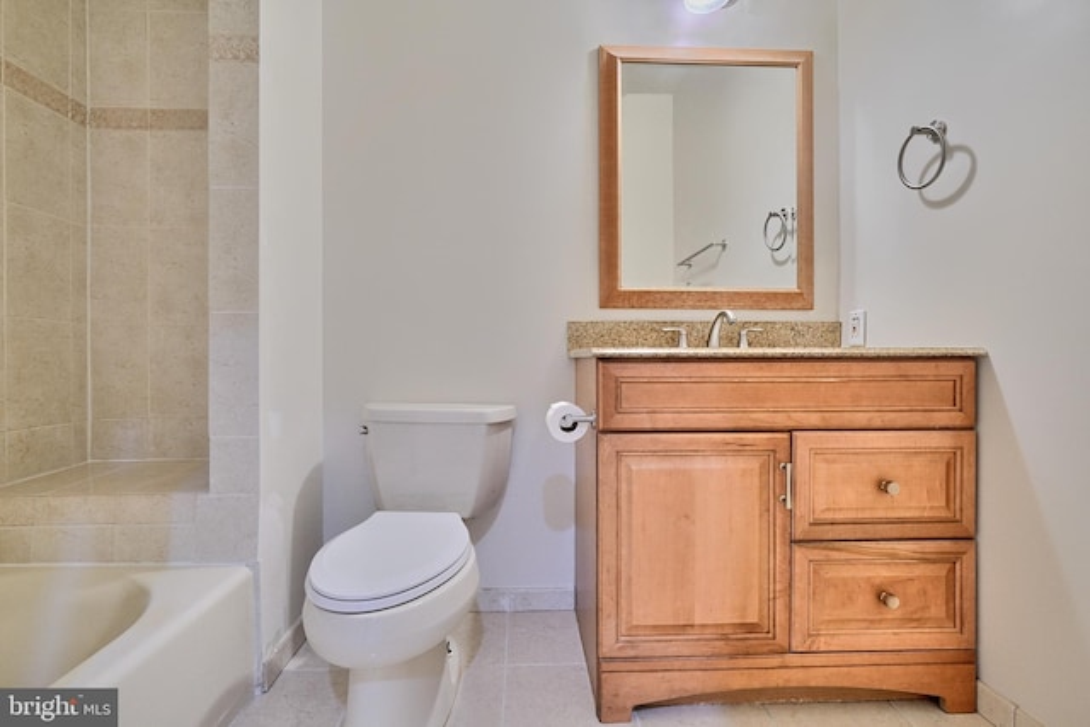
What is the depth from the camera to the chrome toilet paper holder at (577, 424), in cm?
124.8
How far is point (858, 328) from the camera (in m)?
1.61
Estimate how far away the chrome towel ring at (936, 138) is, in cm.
127.4
